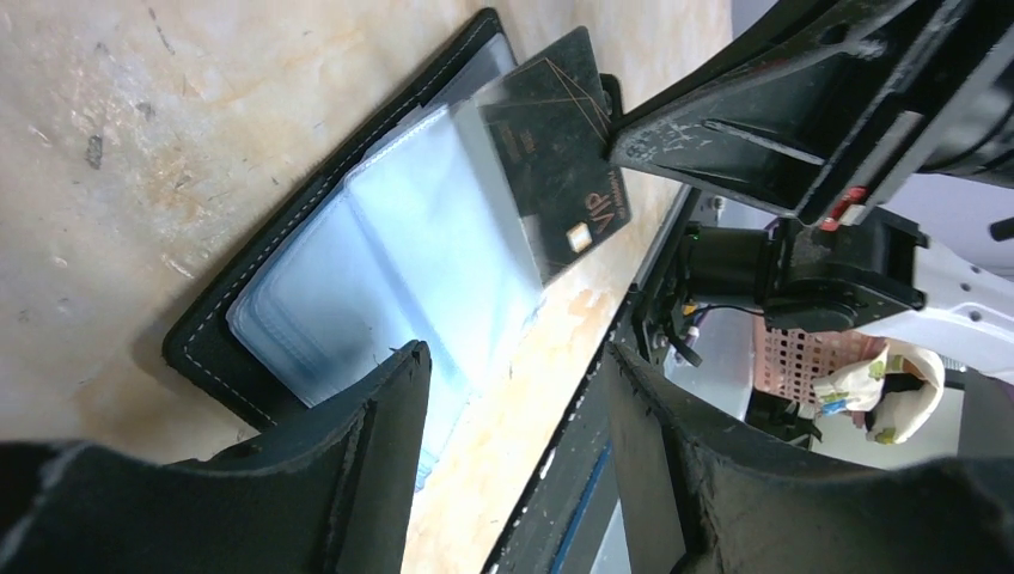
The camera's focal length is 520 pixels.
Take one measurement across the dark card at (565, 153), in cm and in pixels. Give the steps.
Real span ≈ 4.1 cm
Edge pixels: (506, 176), (606, 139)
Span in pixels = sqrt((606 - 506)^2 + (176 - 139)^2) = 107 px
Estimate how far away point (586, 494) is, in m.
0.324
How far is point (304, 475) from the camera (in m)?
0.063
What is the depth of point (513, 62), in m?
0.196
